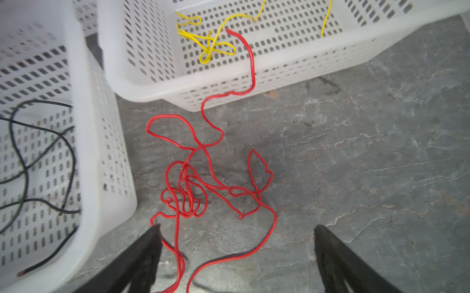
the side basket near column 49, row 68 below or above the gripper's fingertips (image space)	Above.
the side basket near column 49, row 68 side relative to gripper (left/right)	Left.
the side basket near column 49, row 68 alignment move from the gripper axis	0.243 m left / 0.070 m up.
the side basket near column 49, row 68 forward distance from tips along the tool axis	0.173 m.
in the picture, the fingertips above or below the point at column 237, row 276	Above.
